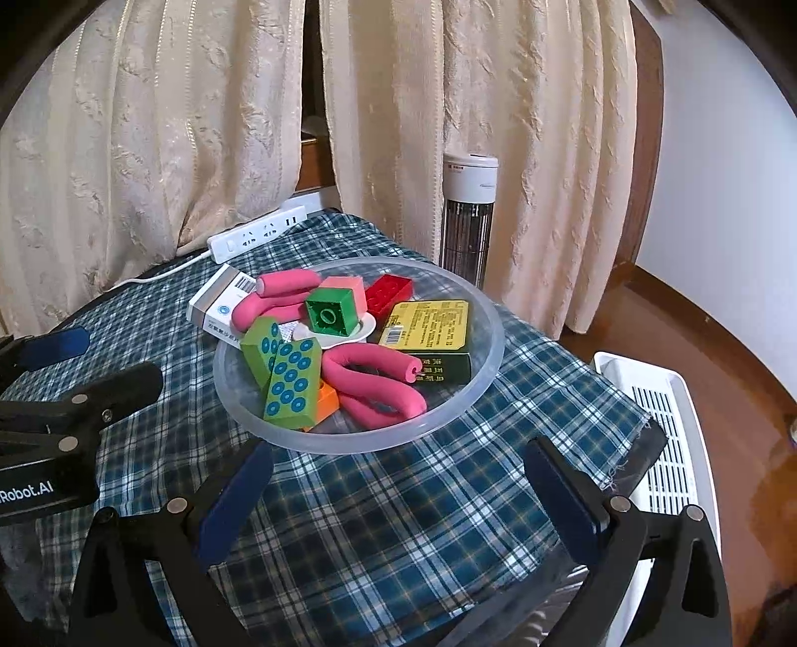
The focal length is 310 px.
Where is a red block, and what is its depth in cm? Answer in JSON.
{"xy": [389, 294], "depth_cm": 28.0}
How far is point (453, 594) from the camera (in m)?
0.115
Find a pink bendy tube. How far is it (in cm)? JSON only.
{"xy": [374, 383], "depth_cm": 18.0}
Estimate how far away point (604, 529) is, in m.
0.055
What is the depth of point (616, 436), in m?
0.172
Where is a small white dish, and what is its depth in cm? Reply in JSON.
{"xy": [371, 329], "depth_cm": 23.0}
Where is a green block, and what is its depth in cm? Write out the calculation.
Position in the image: (332, 311)
Opposite edges: (330, 334), (333, 287)
Size in pixels = √((333 − 330)² + (334 − 287)²) = 47 px
True size ≈ 3.7 cm
Distance from the camera = focal length × true size ÷ size in pixels = 310 × 3.7 ÷ 47 = 24.4 cm
